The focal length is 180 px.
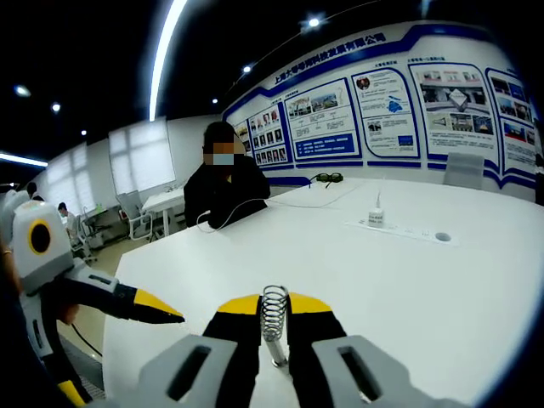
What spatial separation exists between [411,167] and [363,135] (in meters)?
0.700

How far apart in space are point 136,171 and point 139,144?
0.673 m

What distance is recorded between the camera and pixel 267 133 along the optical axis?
3.156m

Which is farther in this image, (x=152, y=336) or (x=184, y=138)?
(x=184, y=138)

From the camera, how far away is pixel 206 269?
0.332 metres

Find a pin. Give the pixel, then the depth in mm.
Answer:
(274,352), 119 mm

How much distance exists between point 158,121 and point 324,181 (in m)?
4.623

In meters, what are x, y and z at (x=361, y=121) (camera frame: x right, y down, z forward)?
(1.043, -1.074, 1.777)

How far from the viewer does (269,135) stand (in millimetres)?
3131

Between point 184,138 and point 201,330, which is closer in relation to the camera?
point 201,330

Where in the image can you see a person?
[223, 182]

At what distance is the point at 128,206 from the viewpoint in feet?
5.264

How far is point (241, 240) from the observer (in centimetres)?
44.1

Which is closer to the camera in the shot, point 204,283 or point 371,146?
point 204,283

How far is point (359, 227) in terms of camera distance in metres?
0.390

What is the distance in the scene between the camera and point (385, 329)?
13.7cm

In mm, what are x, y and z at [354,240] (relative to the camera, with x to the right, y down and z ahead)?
(163, 63, 340)

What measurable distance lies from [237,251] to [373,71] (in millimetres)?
2288

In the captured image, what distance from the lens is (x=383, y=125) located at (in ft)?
5.201
